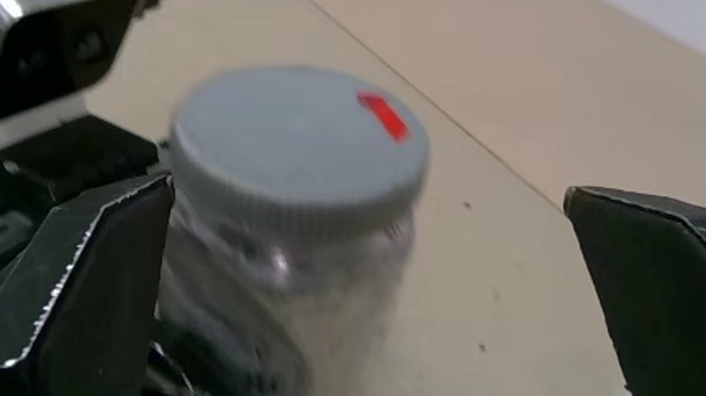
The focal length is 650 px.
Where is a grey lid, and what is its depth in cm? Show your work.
Pixel: (289, 151)
Endpoints: (172, 152), (428, 152)
Apparent size = 428 - 172 = 256 px
Real size ≈ 4.7 cm
Distance = focal length · real size / apparent size = 650 · 4.7 / 256 = 11.9 cm
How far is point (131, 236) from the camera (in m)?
0.082
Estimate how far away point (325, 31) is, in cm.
54.3
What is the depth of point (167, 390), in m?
0.131
